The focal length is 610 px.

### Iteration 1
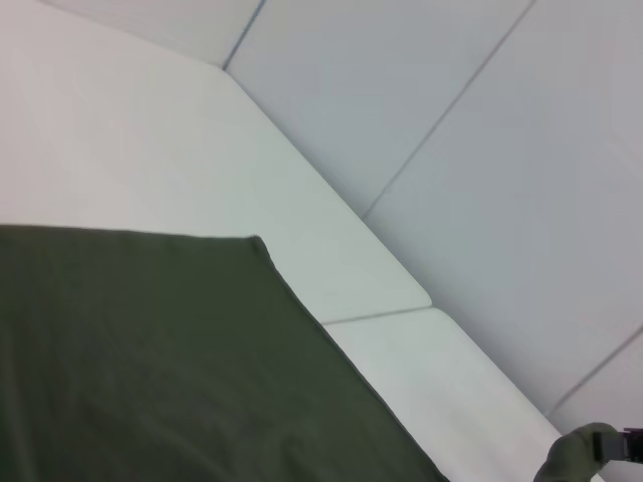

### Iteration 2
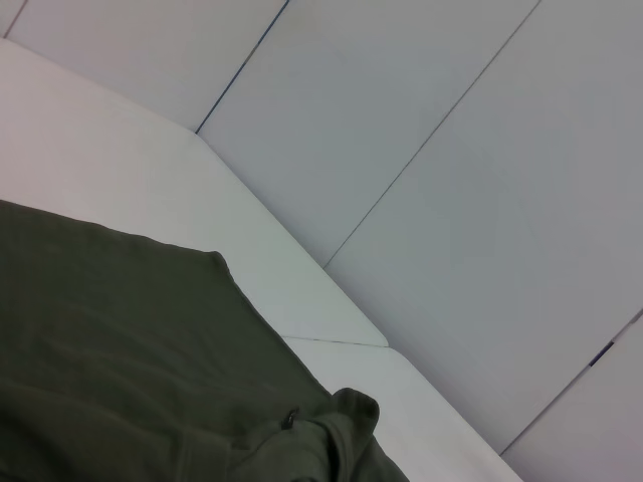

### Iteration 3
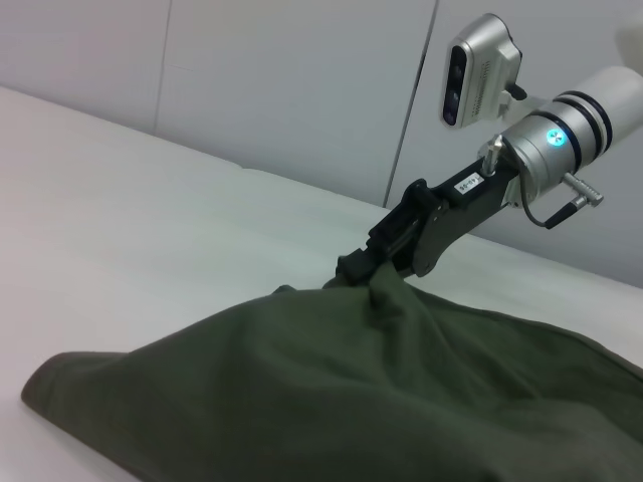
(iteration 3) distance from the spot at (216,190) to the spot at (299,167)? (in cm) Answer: Roughly 20.9 cm
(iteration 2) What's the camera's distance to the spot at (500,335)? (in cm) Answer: Roughly 86.3 cm
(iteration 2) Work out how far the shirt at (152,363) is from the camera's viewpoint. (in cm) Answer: Roughly 42.8 cm
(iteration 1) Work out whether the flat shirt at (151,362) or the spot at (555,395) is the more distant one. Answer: The spot at (555,395)
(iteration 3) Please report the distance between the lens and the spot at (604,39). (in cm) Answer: Roughly 72.3 cm
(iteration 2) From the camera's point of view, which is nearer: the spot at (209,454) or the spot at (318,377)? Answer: The spot at (209,454)
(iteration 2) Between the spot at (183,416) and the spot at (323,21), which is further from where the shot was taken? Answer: The spot at (323,21)
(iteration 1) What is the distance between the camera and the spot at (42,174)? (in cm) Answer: Roughly 54.0 cm
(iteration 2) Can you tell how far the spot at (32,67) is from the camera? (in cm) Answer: Roughly 84.0 cm
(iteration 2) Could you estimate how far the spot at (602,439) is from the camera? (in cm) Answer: Roughly 78.0 cm
